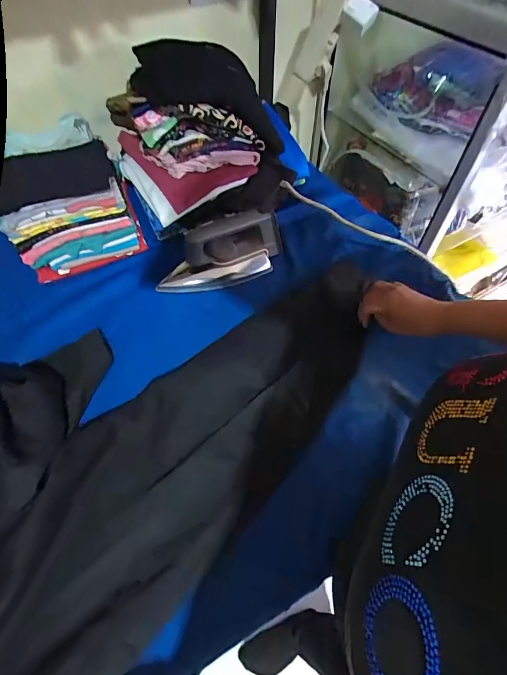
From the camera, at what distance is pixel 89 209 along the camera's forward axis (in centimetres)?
56.4

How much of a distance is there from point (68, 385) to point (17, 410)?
6.5 cm

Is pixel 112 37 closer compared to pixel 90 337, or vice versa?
pixel 90 337

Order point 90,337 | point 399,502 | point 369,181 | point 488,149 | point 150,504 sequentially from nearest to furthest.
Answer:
1. point 399,502
2. point 150,504
3. point 90,337
4. point 488,149
5. point 369,181

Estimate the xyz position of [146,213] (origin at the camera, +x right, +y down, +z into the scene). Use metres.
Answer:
(-0.207, -0.239, 0.683)

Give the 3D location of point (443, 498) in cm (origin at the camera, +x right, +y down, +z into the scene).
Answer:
(9.9, 8.4, 18.4)

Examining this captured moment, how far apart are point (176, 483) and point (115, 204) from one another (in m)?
0.441

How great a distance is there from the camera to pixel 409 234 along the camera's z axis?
2.825ft

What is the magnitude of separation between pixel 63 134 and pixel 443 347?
0.697 meters

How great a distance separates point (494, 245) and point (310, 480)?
1232 mm

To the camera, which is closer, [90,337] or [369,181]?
[90,337]

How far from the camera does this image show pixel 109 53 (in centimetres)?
64.4

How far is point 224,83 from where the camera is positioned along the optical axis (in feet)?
1.759

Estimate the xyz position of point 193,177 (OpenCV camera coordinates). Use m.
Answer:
(-0.105, -0.283, 0.626)

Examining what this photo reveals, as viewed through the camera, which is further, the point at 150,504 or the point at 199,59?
the point at 199,59

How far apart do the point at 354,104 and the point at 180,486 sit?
913 mm

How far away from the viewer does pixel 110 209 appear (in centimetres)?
57.6

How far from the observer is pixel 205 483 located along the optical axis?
42.7cm

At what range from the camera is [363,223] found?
688mm

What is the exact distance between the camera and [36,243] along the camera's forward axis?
0.555m

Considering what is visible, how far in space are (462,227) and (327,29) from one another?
23.17 inches

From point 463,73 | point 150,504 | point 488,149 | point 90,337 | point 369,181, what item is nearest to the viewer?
point 150,504

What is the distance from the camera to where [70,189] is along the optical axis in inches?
25.05
